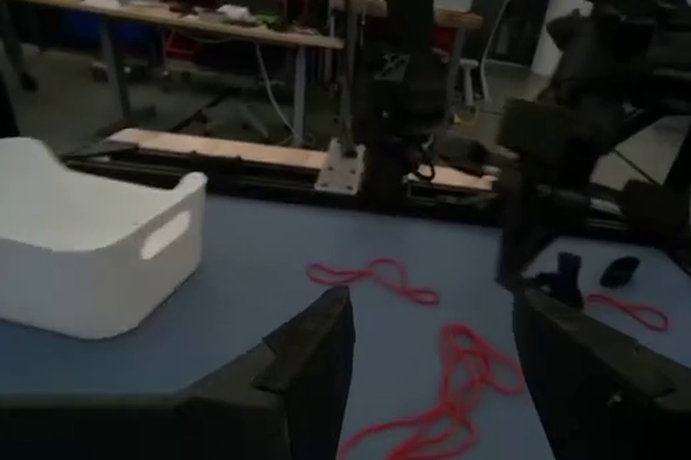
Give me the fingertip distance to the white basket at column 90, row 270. The fingertips are 260 millimeters from the white basket at column 90, row 270.
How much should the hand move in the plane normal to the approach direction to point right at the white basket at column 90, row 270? The in-plane displacement from the gripper axis to the white basket at column 90, row 270 amounts to 205 millimeters to the left and 58 millimeters down.
